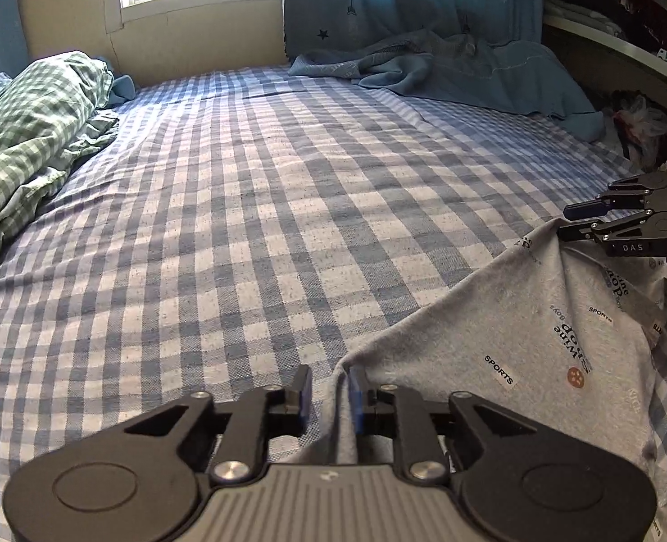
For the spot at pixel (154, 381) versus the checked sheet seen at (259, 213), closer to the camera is the spot at pixel (154, 381).
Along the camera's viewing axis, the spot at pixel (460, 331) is 0.178m out.
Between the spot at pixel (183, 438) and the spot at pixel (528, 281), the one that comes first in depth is the spot at pixel (183, 438).
